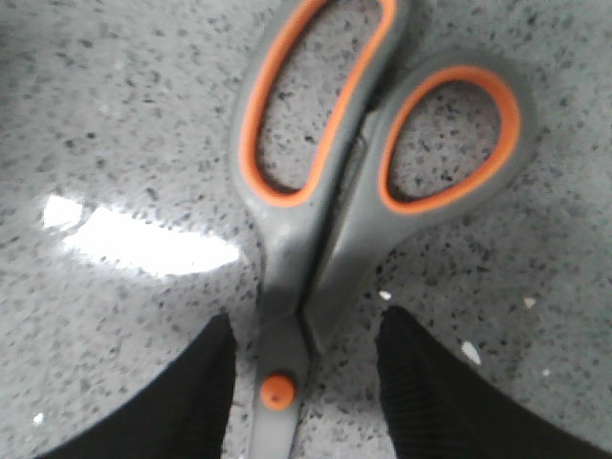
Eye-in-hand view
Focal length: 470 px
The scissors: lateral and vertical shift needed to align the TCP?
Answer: 3 millimeters right; 14 millimeters up
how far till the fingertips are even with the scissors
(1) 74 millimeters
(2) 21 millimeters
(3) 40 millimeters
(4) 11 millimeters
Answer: (2) 21 millimeters
